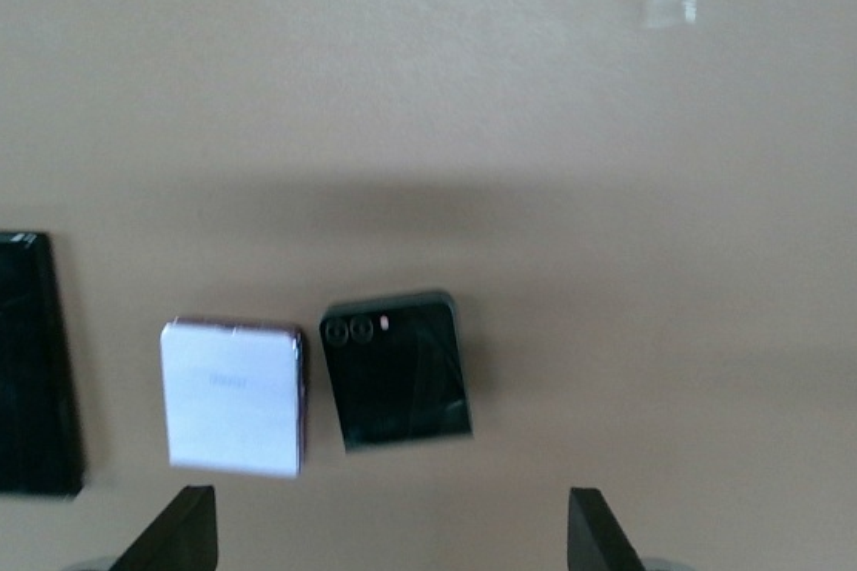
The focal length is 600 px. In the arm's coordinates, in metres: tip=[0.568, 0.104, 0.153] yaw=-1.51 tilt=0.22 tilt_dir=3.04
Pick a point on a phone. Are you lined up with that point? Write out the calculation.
Phone: pixel (392, 346)
Spot straight below the gripper: (420, 307)
Gap right in the picture: about -0.015 m
Gap up in the picture: about -0.021 m
Picture right, in the arm's axes = (cos(yaw), sin(yaw)) = (cos(-1.51), sin(-1.51)) = (0.061, -0.998)
Picture up, in the arm's axes = (-sin(yaw), cos(yaw)) = (0.998, 0.061)
Move = gap right * picture right + gap up * picture up = -0.015 * (0.061, -0.998) + (-0.021) * (0.998, 0.061) = (-0.022, 0.014) m
Target = tip + move = (0.568, 0.104) + (-0.022, 0.014) = (0.546, 0.118) m
Distance to move = sqrt((-0.022)^2 + 0.014^2) = 0.026 m
Lined up (within 0.02 m)? 0.026 >= 0.02, so no
